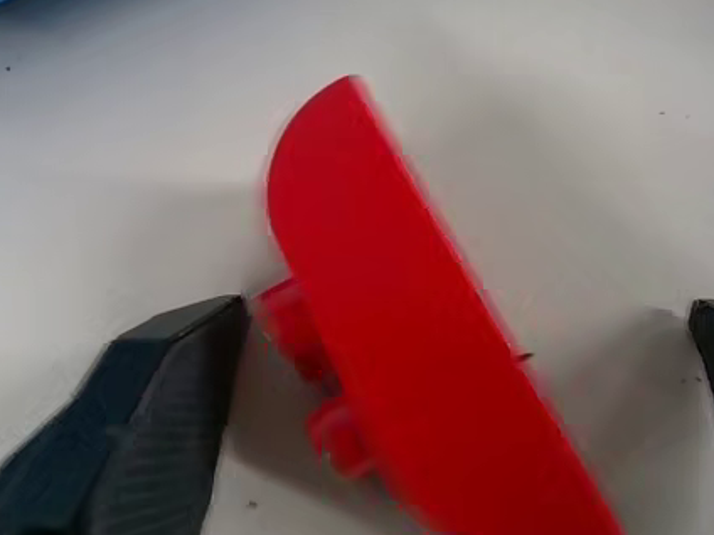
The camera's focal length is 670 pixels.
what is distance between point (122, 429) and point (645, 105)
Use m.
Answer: around 0.097 m
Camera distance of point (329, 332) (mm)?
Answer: around 81 mm
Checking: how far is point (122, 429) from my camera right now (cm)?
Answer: around 6.5 cm
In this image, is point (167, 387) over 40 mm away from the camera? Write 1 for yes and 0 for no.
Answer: 1
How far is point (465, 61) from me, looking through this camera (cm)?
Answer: around 11.7 cm
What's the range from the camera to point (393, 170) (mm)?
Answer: around 87 mm
